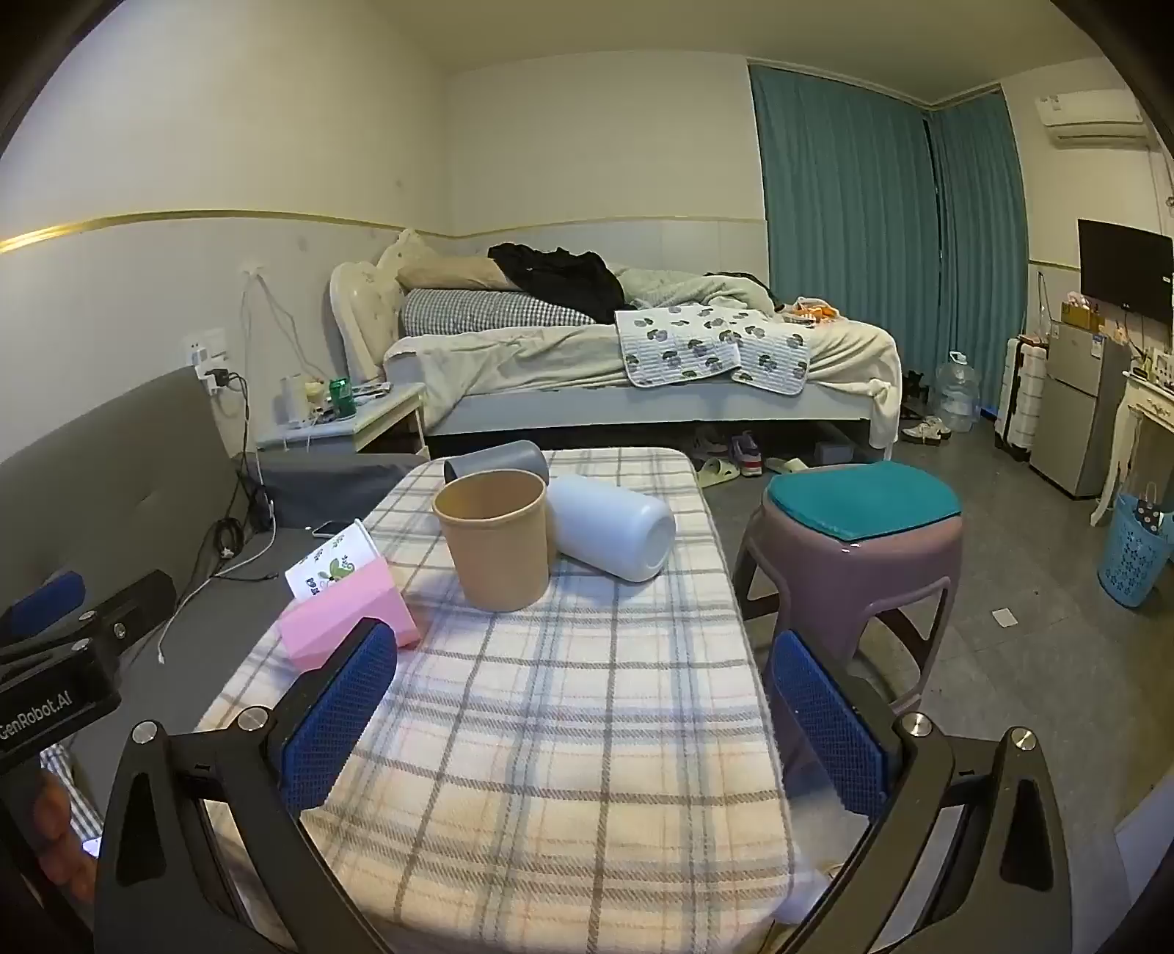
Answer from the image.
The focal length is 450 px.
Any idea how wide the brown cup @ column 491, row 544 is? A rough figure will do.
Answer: About 0.07m, judging by the image.
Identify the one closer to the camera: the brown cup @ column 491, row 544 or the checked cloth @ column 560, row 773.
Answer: That's the checked cloth.
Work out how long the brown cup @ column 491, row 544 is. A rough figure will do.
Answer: 0.11m or so.
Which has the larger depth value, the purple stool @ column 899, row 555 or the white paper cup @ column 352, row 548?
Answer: The purple stool, it's more distant.
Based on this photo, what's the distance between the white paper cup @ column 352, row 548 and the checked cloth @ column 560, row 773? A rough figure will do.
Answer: Approximately 0.24m.
